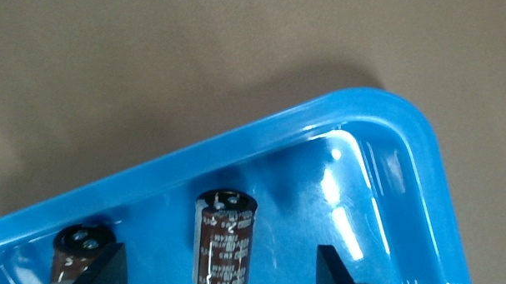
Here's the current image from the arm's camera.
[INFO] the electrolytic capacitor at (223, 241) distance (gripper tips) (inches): 1.0
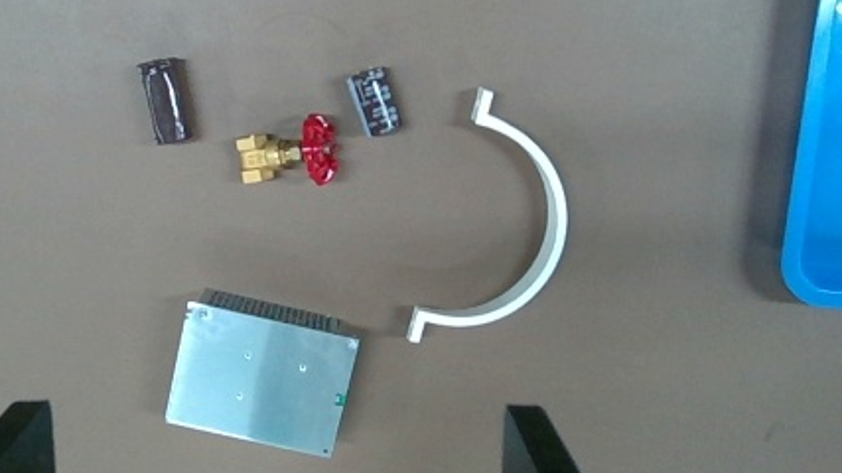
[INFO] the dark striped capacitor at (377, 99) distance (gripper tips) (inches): 16.0
